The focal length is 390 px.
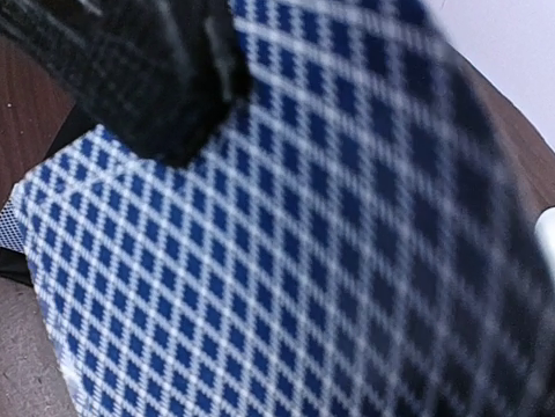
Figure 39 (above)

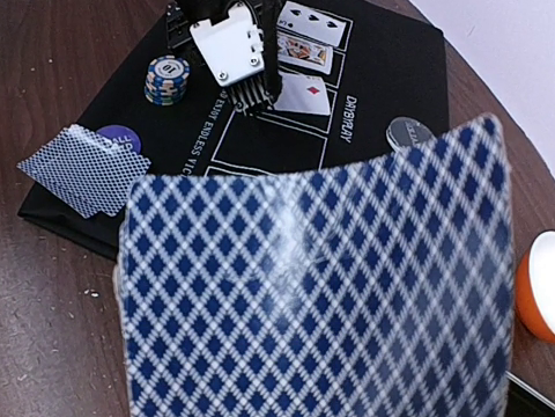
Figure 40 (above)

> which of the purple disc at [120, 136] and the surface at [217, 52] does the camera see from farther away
the purple disc at [120, 136]
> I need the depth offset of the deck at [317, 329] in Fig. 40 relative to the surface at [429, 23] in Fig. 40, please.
-0.49 meters
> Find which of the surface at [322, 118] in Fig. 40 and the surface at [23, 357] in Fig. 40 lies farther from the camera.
the surface at [322, 118] in Fig. 40
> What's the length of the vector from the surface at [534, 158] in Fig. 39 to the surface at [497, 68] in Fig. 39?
0.14 meters
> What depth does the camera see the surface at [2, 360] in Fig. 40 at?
0.22 meters
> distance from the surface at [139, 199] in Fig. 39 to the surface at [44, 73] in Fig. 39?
0.43 meters
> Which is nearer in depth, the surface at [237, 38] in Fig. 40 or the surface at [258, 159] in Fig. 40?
the surface at [237, 38] in Fig. 40
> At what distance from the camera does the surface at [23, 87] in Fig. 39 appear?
0.35 meters
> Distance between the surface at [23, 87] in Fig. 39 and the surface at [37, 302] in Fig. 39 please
0.25 meters
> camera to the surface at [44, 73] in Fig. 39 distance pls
0.37 meters
